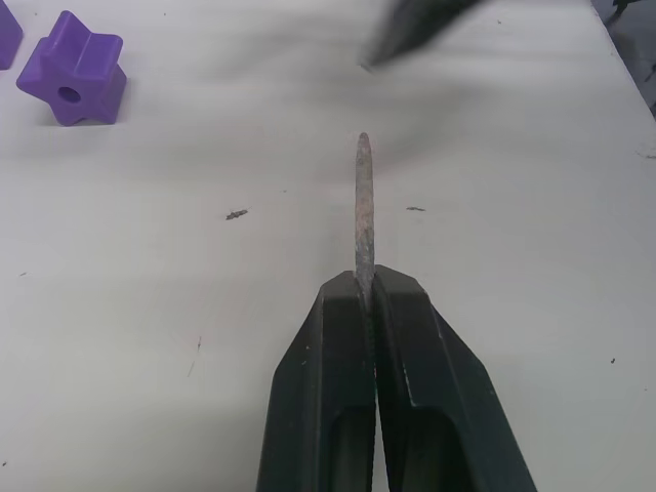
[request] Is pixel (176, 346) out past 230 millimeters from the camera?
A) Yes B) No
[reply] B)
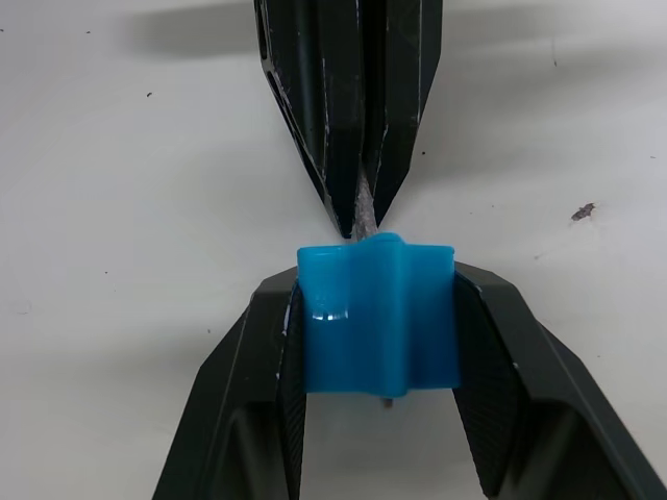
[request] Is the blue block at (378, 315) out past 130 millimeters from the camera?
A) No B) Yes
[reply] A)
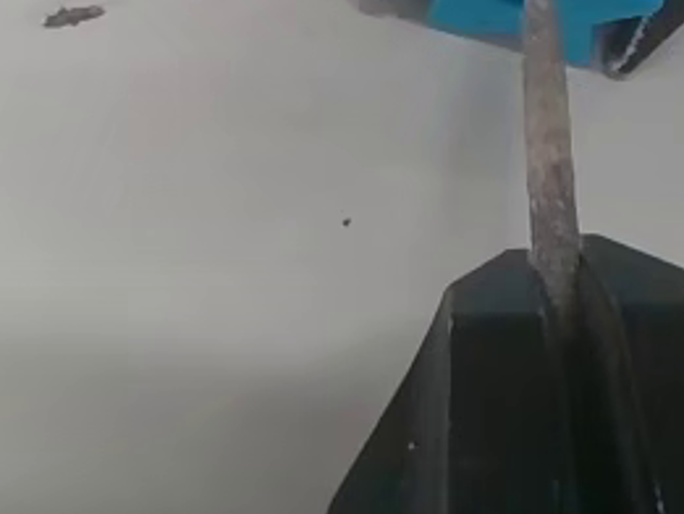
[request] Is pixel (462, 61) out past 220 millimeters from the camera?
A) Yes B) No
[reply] B)
